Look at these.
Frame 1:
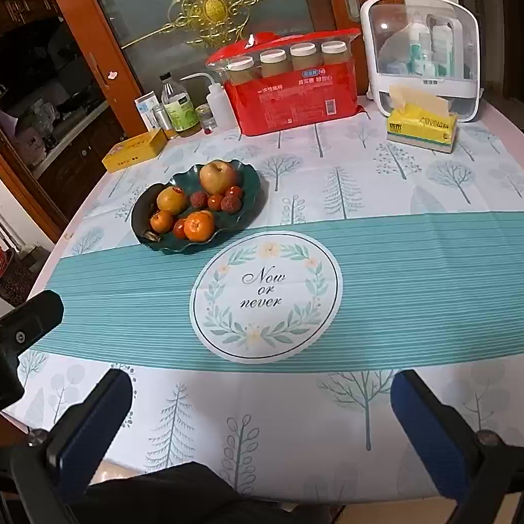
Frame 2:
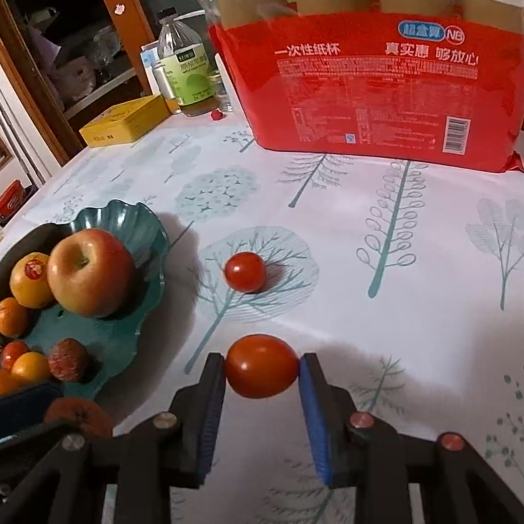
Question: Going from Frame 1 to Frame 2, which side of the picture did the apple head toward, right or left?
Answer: Left

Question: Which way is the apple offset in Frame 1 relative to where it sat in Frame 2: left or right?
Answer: Right

